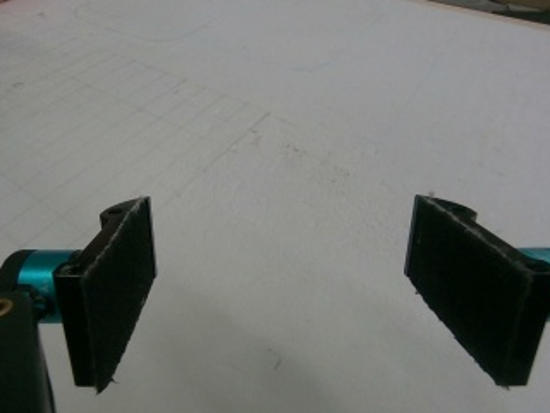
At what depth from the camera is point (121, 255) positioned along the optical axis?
0.266 ft

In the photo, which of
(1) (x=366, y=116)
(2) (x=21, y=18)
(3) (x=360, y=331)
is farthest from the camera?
(2) (x=21, y=18)

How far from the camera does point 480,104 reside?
278mm

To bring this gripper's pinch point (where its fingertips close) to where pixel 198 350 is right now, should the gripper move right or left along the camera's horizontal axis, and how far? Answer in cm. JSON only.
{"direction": "left", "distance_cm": 2.9}

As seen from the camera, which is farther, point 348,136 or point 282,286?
point 348,136

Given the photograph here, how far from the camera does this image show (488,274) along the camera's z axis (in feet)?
0.25

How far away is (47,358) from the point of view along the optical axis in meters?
0.14

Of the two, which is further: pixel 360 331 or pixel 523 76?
pixel 523 76

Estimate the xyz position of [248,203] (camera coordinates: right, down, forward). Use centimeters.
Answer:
(-1.5, -0.1, 20.1)

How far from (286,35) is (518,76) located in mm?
189

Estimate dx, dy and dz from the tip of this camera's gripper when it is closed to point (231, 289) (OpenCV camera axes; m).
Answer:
(-0.018, 0.031, 0.053)

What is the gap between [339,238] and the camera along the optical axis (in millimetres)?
189

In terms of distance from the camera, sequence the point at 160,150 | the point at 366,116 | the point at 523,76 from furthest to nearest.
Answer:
the point at 523,76 > the point at 366,116 > the point at 160,150

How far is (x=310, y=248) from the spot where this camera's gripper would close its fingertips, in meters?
0.07

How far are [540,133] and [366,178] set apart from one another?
0.13 m

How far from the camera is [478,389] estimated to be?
14.6 centimetres

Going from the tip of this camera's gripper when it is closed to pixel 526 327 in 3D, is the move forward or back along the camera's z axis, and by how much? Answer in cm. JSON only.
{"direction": "back", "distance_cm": 4.3}

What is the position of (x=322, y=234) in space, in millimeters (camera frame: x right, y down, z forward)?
(23, 14, 190)

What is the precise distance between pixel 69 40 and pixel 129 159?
0.616 ft

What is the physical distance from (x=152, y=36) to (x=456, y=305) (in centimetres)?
33.8

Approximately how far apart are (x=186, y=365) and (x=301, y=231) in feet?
0.27

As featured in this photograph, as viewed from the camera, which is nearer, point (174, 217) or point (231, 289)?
point (231, 289)

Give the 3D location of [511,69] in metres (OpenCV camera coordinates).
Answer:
(0.188, -0.109, 0.314)

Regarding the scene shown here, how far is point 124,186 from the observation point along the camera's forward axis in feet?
0.67

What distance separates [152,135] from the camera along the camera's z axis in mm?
236

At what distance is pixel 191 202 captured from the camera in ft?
0.65

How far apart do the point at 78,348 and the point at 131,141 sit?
185 millimetres
